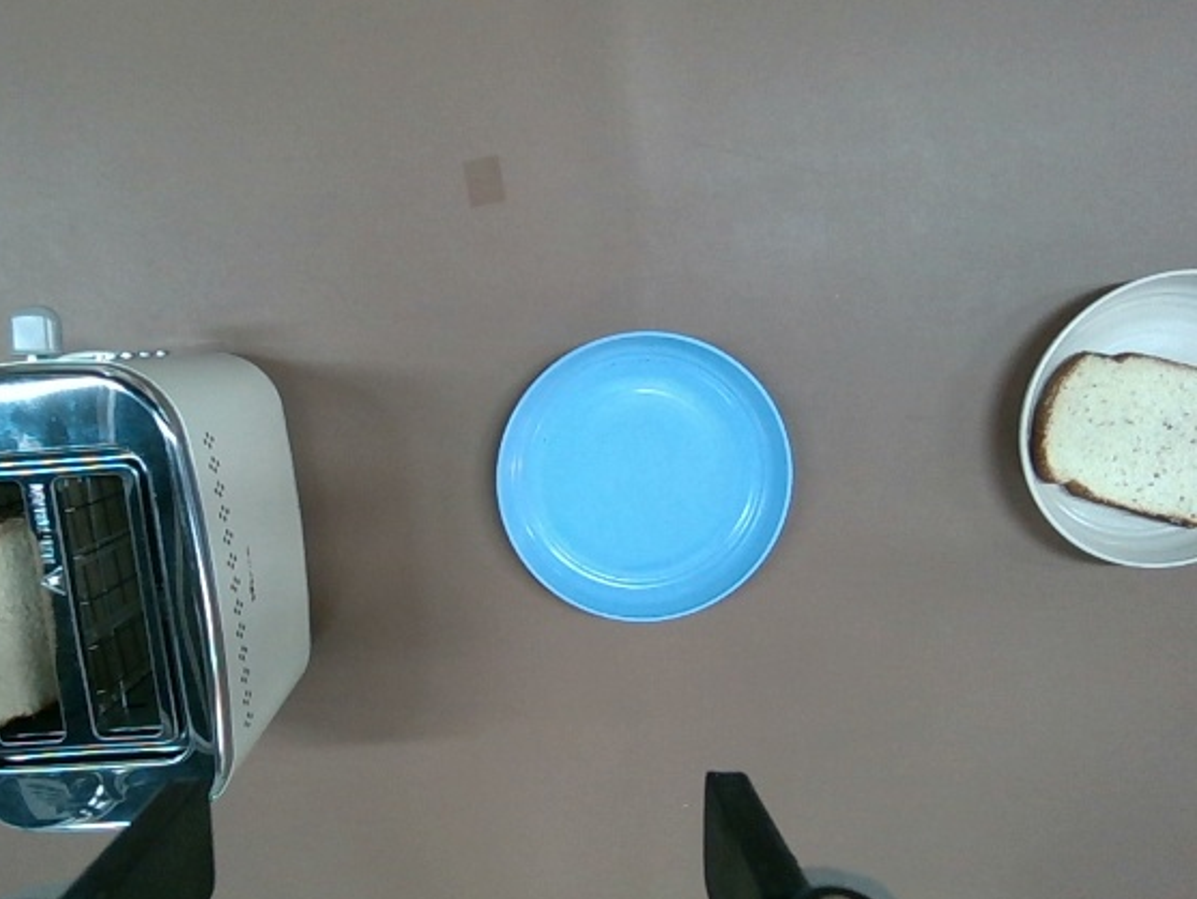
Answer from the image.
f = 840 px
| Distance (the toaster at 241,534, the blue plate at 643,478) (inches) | 10.5 |
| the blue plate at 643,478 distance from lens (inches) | 22.7 |
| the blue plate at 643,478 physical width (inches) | 7.9 |
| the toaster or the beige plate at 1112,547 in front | toaster |
